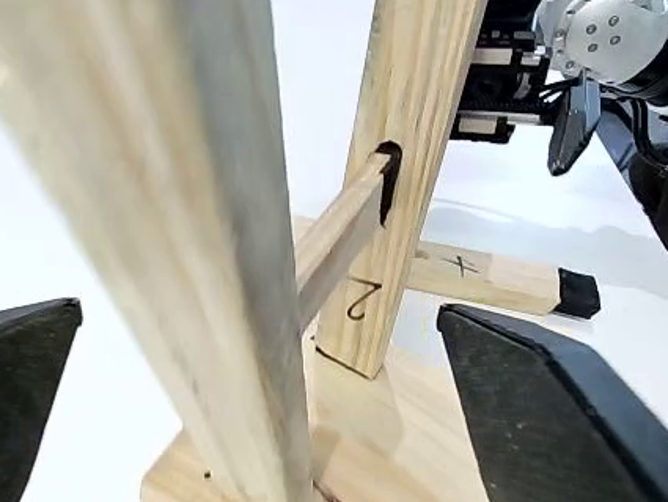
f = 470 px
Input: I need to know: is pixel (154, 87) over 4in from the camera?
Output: no
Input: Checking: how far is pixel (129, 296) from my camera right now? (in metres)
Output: Roughly 0.066m.
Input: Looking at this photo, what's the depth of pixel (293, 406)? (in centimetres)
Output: Depth: 11.5cm.
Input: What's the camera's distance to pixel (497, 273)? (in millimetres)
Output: Somewhere near 335mm.
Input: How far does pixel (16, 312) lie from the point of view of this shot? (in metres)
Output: Around 0.081m.
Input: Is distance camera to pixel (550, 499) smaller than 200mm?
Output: yes
